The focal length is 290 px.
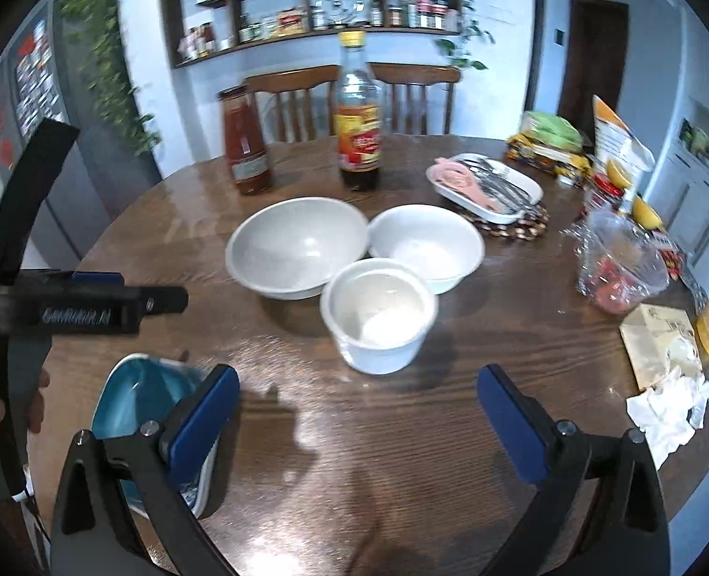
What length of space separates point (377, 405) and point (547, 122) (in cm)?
63.5

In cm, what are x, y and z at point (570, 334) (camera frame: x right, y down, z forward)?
(23.0, 5.1, 24.0)

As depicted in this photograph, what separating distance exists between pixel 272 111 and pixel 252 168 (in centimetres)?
95.7

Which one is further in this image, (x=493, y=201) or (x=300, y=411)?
(x=493, y=201)

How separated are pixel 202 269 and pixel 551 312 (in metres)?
0.423

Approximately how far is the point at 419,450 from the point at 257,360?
0.161 metres

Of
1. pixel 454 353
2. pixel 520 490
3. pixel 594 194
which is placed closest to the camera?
pixel 520 490

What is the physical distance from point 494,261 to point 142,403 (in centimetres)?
41.2

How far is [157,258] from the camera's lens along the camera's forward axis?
1.180 ft

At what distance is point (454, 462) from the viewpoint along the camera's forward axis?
180 mm

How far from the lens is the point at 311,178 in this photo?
1.527ft

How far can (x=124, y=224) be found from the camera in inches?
17.66

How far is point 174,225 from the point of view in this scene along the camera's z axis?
1.351 ft

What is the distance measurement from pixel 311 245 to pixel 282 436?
0.207m

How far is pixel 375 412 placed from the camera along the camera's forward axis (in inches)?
8.41

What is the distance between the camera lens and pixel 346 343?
193mm

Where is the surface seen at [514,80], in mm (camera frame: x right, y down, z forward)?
(819, -1068, 1014)

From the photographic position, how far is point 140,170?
1.066m

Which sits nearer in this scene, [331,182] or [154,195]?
[331,182]

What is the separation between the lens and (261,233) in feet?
0.999

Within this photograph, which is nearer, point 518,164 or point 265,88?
point 518,164

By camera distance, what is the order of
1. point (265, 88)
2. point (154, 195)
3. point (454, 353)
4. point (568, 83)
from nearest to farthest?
point (454, 353) → point (154, 195) → point (265, 88) → point (568, 83)

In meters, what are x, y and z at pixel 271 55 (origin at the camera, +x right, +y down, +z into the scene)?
(-0.394, -1.077, 0.967)
